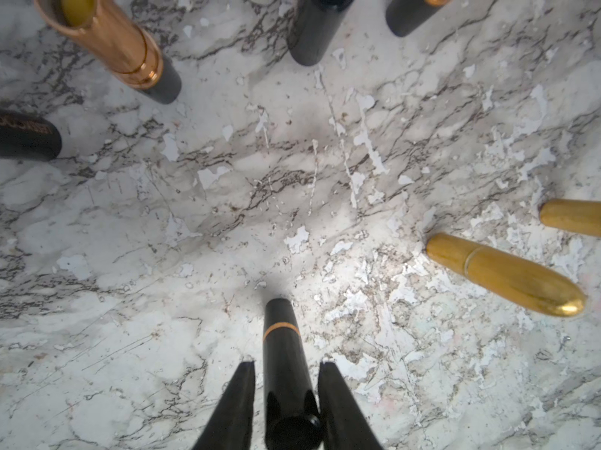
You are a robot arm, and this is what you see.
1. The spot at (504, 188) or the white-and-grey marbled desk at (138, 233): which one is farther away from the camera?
the spot at (504, 188)
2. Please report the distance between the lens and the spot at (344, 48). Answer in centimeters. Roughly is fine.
around 14 centimeters
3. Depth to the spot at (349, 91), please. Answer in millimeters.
around 140 millimeters
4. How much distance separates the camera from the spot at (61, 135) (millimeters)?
around 119 millimeters
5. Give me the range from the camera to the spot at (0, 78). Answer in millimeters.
around 111 millimeters
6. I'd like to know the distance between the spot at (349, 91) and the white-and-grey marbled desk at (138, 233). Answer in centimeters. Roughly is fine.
around 14 centimeters
